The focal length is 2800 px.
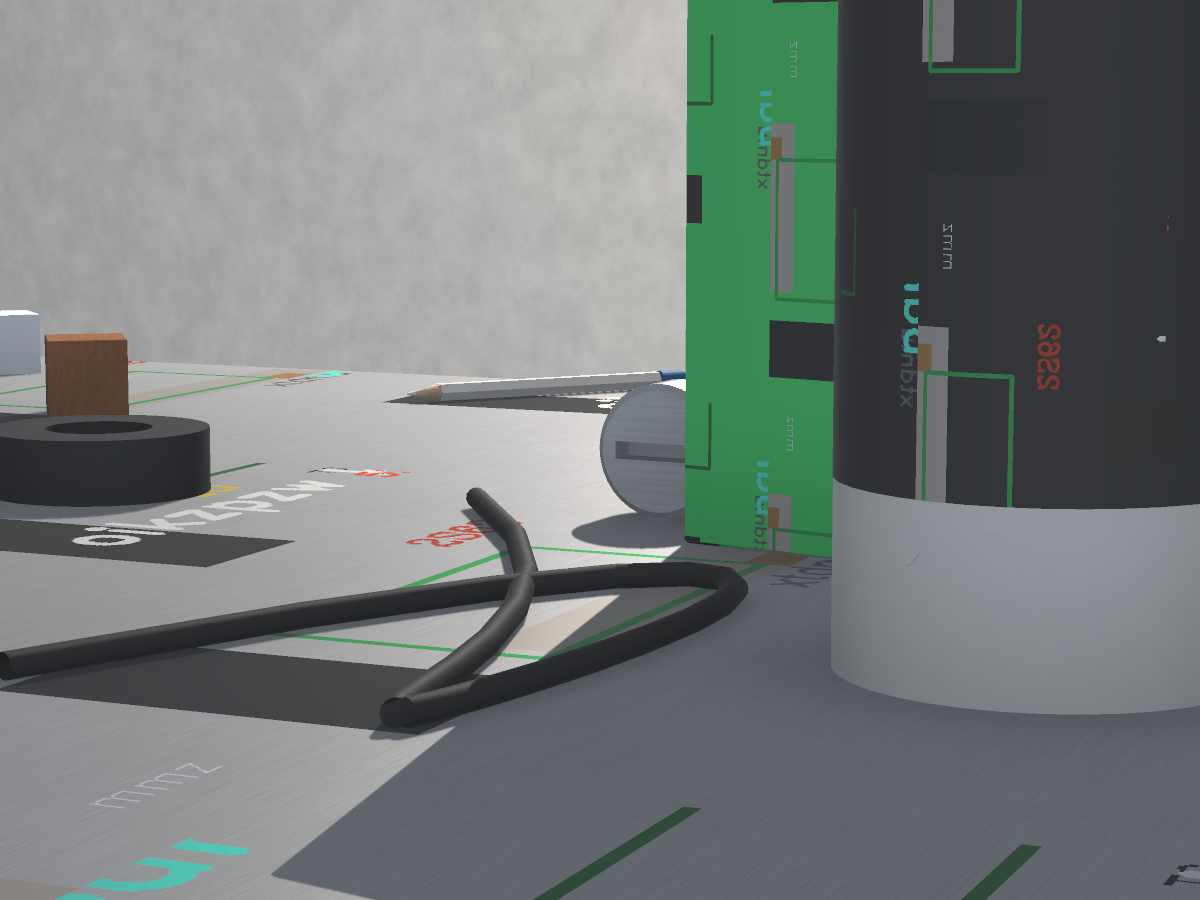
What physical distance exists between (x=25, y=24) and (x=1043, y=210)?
4155 millimetres

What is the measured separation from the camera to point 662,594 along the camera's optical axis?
0.666m

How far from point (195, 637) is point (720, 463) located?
0.181 meters

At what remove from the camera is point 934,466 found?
542 millimetres

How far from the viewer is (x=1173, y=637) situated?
0.541m

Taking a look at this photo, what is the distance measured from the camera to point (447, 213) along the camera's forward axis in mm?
4039

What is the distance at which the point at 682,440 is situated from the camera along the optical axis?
2.539ft

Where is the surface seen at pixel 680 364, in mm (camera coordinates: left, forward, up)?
(-110, 3828, 117)

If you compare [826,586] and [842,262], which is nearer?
[842,262]

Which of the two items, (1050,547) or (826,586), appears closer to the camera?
(1050,547)

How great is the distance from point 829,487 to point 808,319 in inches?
1.70

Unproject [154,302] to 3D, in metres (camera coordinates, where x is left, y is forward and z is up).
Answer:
(0.702, 4.402, 0.232)

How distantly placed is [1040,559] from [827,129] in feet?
0.645

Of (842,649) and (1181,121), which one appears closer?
(1181,121)

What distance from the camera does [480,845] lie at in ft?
1.461

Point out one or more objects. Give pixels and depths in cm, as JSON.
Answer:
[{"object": "cube", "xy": [86, 374], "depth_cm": 101.4}]

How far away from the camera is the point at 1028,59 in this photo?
524 millimetres

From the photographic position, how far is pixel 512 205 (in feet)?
13.019
